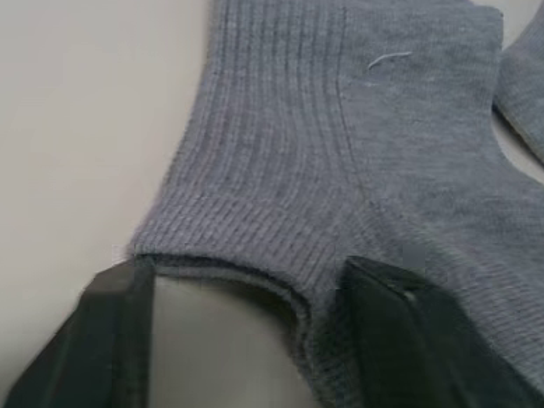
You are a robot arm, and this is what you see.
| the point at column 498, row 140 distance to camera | 6.0 inches |
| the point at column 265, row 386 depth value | 3.7 inches |
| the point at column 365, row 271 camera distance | 3.5 inches |
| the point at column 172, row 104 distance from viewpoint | 5.0 inches |
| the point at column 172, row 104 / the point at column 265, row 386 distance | 2.6 inches |
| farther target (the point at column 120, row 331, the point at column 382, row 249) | the point at column 382, row 249 |
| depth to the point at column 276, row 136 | 4.5 inches |
